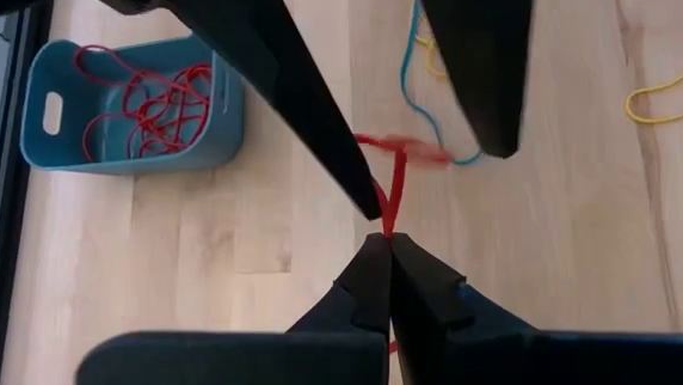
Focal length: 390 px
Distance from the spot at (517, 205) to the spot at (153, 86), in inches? 12.0 in
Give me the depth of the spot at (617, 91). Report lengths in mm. 248 mm
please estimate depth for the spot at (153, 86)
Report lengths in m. 0.332 m
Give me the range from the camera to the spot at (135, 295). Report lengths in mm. 308 mm
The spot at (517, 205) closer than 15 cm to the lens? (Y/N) N
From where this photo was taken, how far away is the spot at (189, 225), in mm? 307 mm
